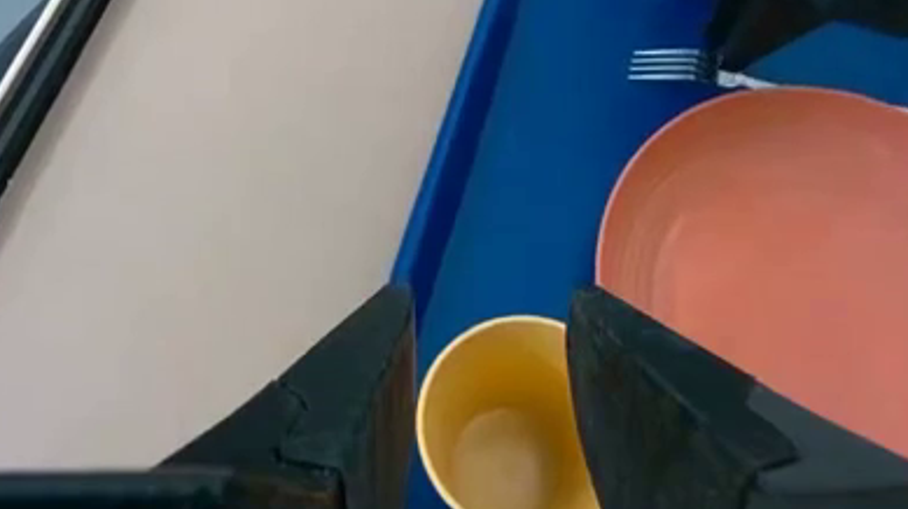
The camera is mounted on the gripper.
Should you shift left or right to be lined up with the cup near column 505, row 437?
Going by the photo, right.
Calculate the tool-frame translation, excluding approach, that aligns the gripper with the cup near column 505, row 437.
Move the gripper 0.029 m to the right and 0.190 m down.
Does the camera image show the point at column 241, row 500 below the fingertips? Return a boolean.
True.
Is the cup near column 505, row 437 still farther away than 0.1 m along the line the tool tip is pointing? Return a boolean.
True
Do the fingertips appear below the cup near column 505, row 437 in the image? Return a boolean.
False.
